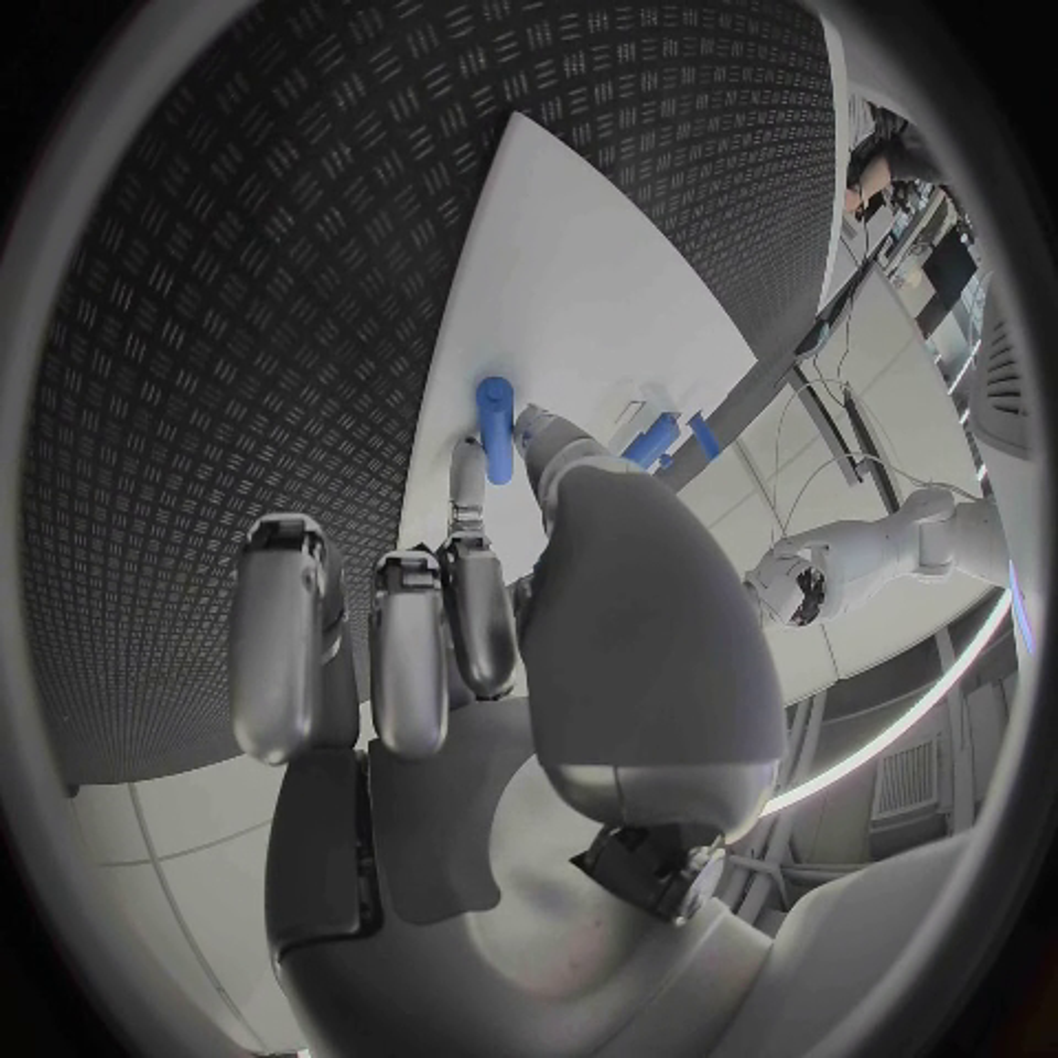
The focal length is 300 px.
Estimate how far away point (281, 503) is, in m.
0.092
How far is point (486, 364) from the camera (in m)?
0.099
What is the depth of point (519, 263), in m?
0.074
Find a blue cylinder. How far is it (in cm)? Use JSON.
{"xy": [494, 395], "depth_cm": 10.5}
